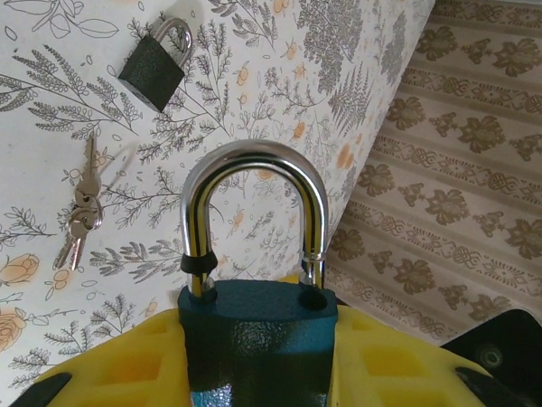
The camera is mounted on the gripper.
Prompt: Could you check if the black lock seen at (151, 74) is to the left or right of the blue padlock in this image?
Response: left

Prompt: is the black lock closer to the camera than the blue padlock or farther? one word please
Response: farther

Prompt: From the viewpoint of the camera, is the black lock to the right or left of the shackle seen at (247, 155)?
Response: left

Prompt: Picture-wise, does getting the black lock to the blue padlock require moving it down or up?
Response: down

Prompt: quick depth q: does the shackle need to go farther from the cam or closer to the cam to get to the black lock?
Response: farther

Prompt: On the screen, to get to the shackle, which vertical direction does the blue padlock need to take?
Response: up

